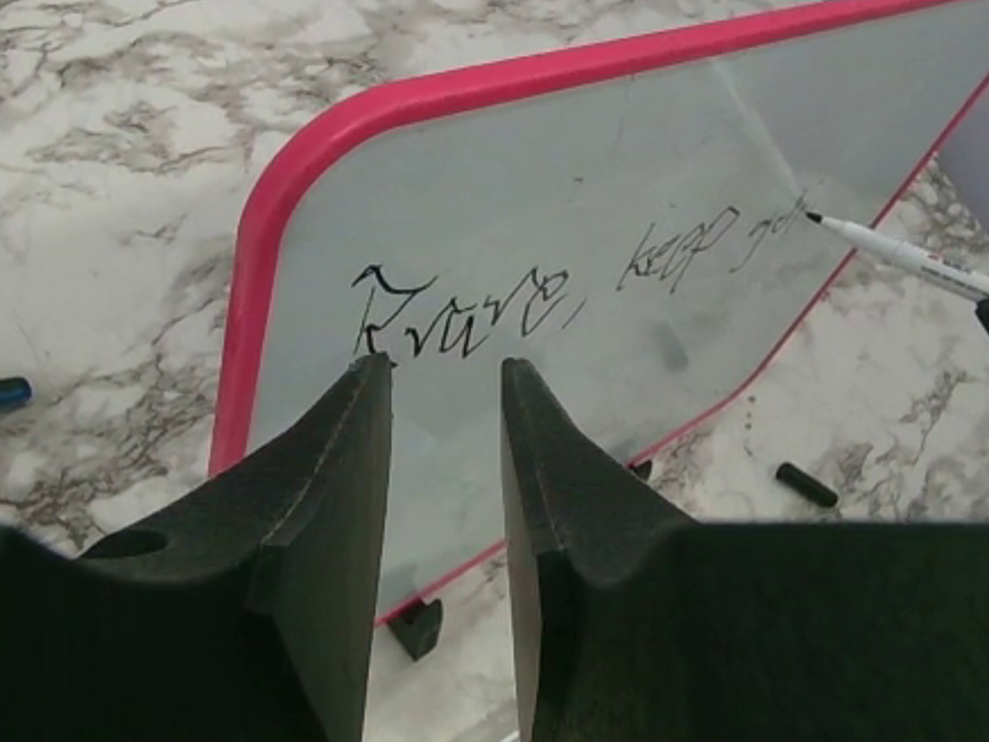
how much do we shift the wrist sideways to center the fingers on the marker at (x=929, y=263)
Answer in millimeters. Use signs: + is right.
164
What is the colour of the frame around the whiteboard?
The frame of the whiteboard is pink.
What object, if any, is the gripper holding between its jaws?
The gripper is not holding anything, as its jaws are open and empty.
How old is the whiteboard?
Its age cannot be determined.
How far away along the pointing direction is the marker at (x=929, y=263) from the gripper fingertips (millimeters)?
120
